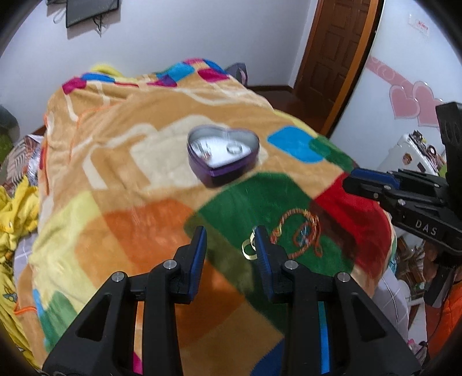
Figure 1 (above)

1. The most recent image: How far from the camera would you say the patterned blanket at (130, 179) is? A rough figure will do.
Somewhere near 8 inches.
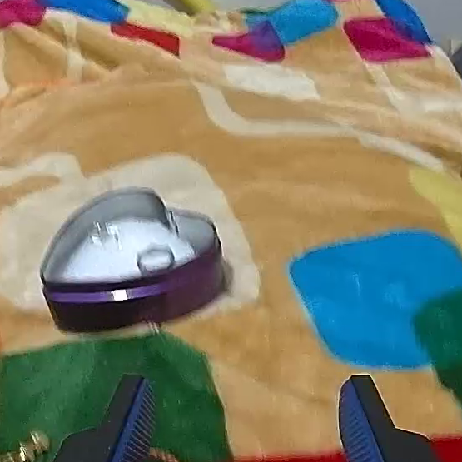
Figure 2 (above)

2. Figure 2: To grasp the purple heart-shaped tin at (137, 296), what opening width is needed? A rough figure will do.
Just about 4 inches.
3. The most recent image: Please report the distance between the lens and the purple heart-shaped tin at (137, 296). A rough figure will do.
The camera is 10 inches from the purple heart-shaped tin at (137, 296).
